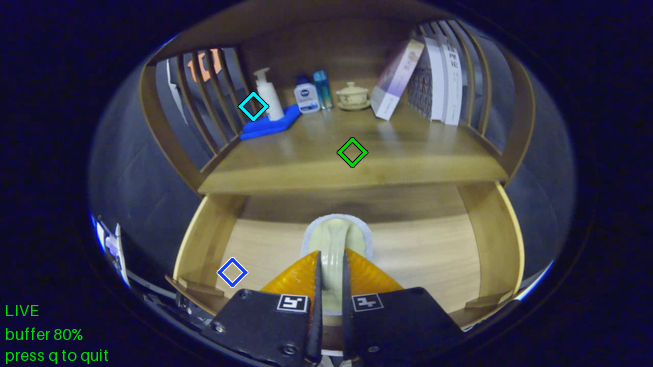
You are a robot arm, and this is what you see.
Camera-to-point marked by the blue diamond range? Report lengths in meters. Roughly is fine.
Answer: about 0.22 m
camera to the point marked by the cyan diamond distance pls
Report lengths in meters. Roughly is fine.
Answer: about 0.42 m
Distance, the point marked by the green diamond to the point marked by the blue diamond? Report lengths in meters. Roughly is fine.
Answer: about 0.33 m
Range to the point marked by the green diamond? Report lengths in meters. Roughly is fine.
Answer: about 0.23 m
